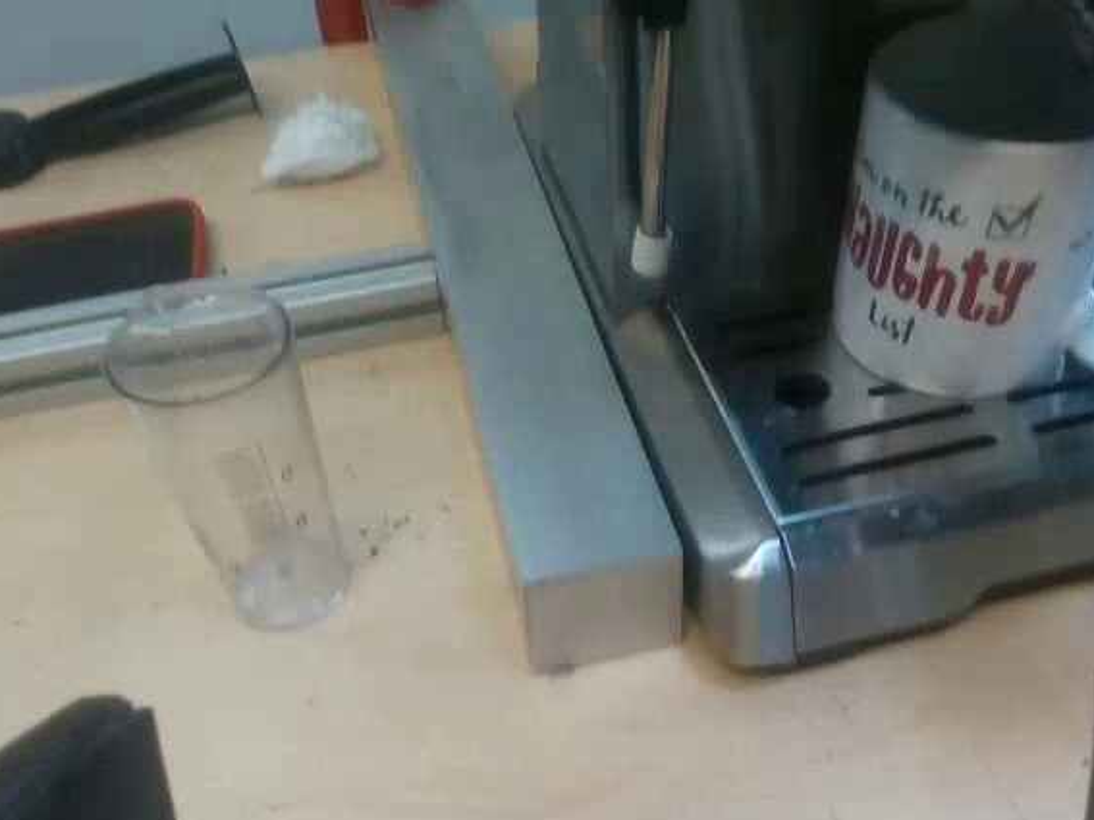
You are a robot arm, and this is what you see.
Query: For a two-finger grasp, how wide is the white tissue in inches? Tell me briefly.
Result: Maybe 1.4 in.
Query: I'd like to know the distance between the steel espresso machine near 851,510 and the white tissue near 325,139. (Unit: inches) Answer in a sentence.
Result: They're about 13.5 in apart.
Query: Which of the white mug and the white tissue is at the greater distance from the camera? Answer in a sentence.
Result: The white tissue is more distant.
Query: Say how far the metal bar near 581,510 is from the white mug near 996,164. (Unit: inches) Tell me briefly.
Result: Straight line: 6.0 in.
